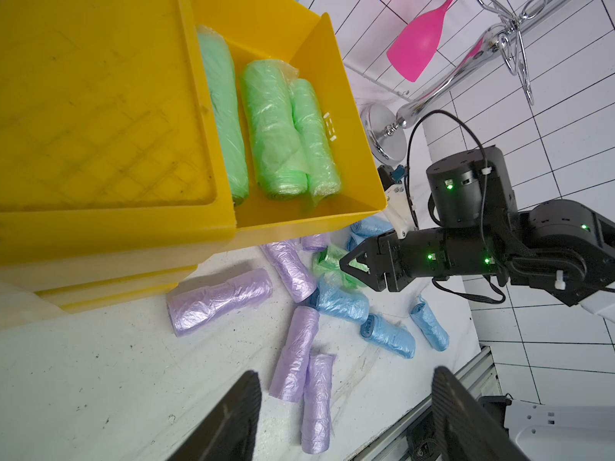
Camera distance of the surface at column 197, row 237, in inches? 4.7
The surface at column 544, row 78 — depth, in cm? 55.3
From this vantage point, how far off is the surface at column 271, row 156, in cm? 20.3
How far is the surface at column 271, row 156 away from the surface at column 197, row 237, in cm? 10.4
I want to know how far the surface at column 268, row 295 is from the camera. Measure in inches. 13.3
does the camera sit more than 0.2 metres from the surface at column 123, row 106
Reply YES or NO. NO
